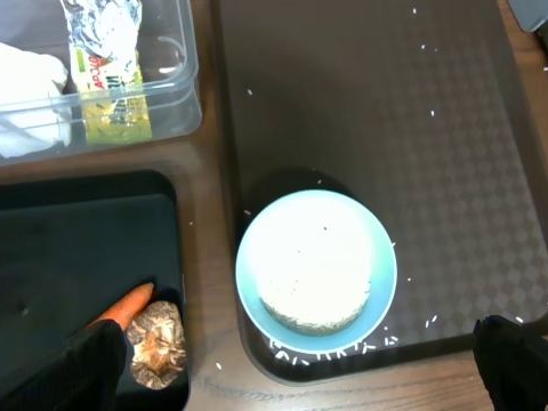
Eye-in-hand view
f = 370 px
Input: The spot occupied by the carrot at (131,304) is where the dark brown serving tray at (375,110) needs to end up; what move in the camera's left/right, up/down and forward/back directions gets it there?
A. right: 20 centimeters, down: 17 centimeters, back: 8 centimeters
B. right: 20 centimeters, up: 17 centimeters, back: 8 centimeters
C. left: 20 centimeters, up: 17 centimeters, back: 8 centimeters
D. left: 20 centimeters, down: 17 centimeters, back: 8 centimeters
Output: D. left: 20 centimeters, down: 17 centimeters, back: 8 centimeters
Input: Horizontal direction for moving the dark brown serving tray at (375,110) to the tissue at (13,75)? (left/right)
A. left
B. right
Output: A. left
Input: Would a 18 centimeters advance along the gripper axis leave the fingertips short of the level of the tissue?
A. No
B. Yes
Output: B. Yes
